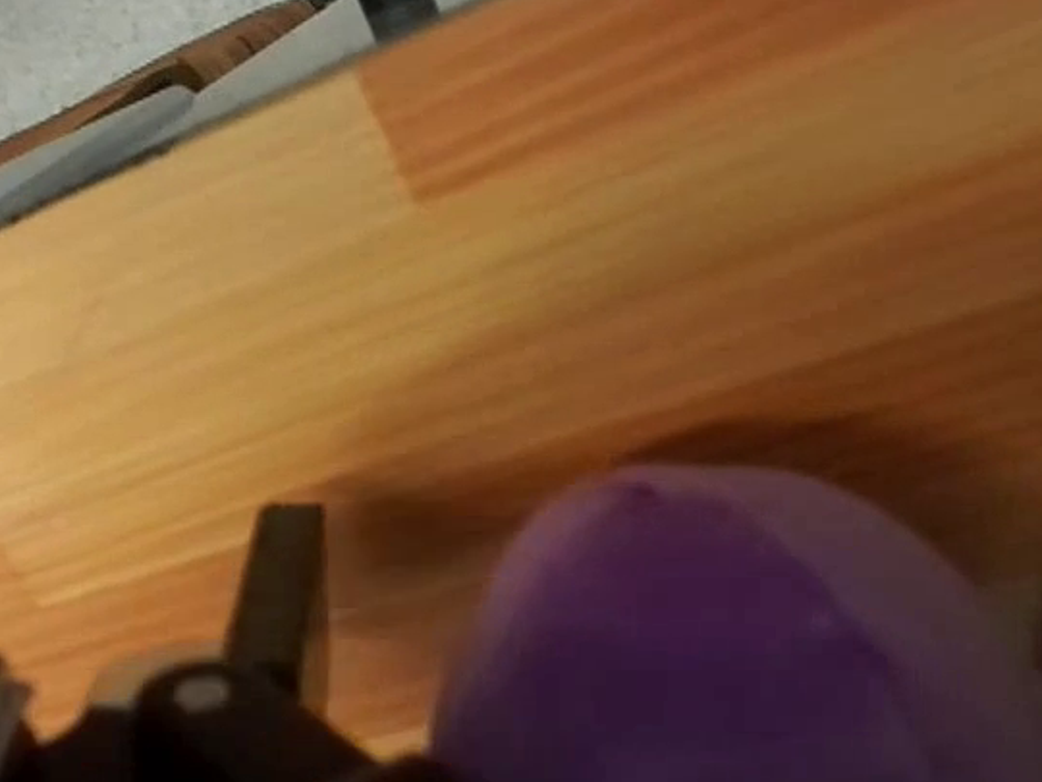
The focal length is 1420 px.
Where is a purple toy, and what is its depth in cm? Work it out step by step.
Location: (743, 657)
Edge pixels: (456, 674), (1029, 674)
Size in pixels = 1029 - 456 = 573 px
Actual size: about 5.4 cm
Depth = focal length * actual size / size in pixels = 1420 * 5.4 / 573 = 13.4 cm
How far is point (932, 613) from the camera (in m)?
0.130
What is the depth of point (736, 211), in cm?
14.2
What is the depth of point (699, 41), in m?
0.136
